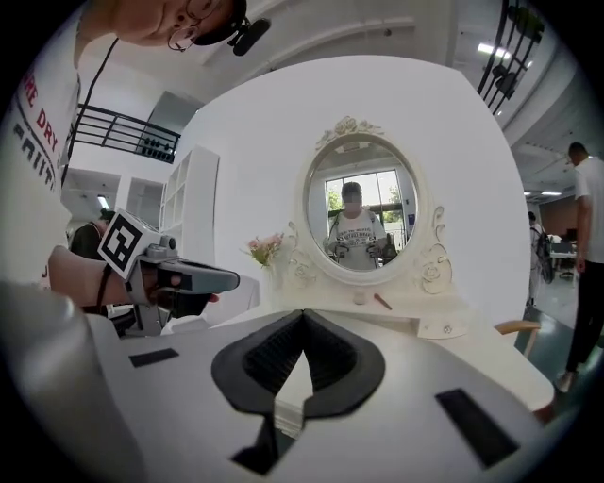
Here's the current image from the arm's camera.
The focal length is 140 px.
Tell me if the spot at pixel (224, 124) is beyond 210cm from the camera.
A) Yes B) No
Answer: B)
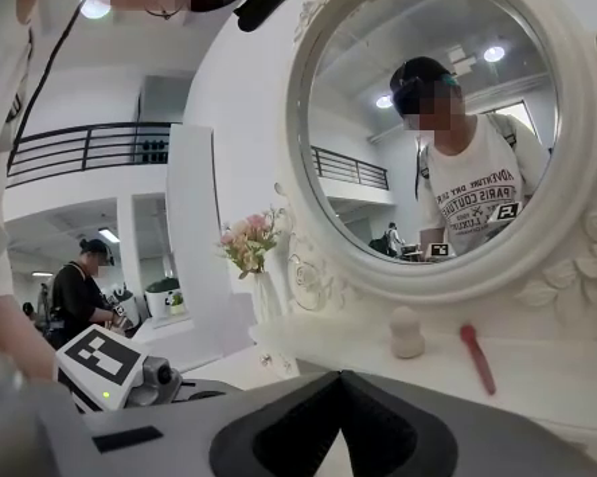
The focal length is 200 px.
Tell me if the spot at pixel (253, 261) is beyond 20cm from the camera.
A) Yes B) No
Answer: A)
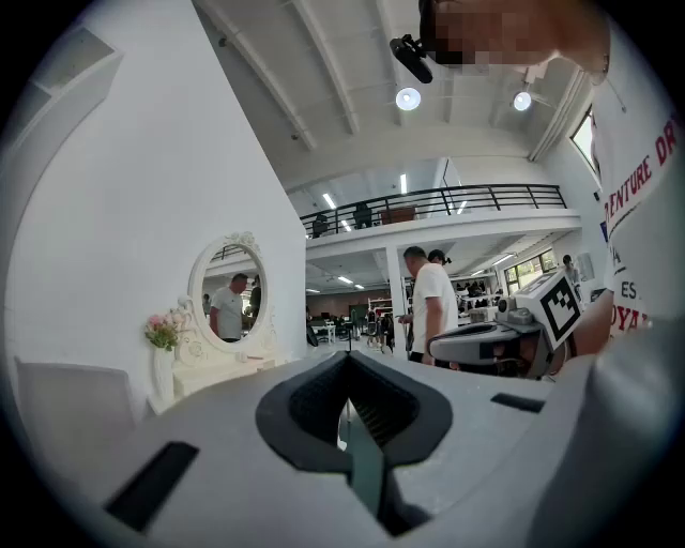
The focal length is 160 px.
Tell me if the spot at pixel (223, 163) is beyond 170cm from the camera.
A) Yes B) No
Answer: B)
